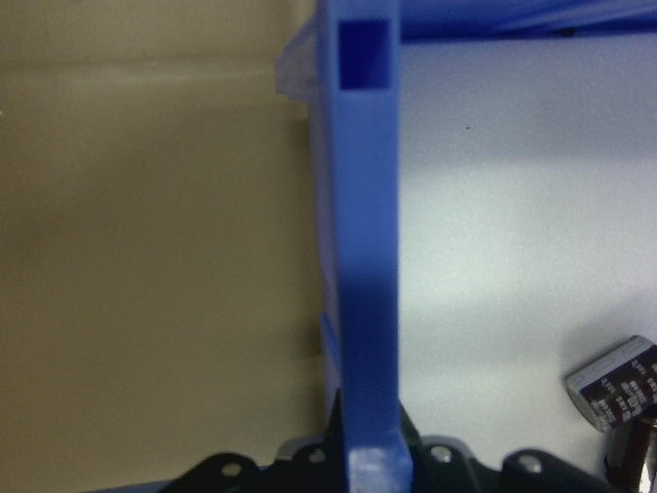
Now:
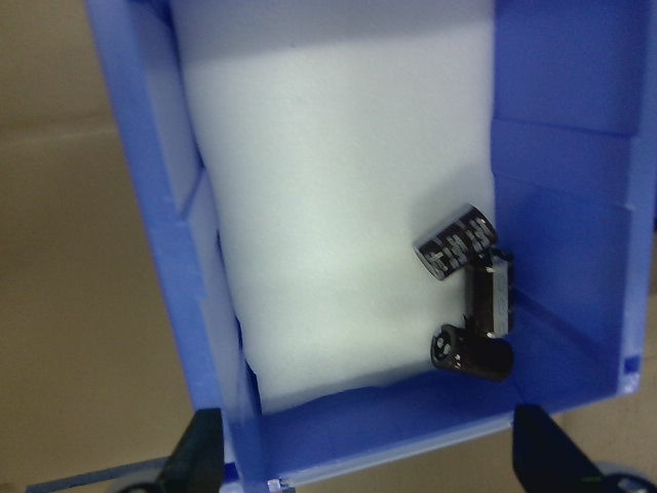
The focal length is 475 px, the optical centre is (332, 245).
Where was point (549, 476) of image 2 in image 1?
on the gripper
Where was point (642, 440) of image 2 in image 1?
out of view
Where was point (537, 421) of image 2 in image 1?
on the gripper
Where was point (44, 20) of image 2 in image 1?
out of view
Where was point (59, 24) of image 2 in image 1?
out of view
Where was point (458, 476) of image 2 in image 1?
out of view
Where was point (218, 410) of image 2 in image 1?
on the gripper
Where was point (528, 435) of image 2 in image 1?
on the gripper
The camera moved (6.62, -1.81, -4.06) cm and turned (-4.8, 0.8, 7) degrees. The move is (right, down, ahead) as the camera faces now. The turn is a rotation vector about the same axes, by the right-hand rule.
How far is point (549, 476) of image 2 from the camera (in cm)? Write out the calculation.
Match in image 1: it moves with the camera, so can't triangulate
Estimated depth ≈ 12.0 cm
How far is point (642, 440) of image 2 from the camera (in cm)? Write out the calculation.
Match in image 1: out of view, so can't triangulate
Estimated depth ≈ 44.0 cm
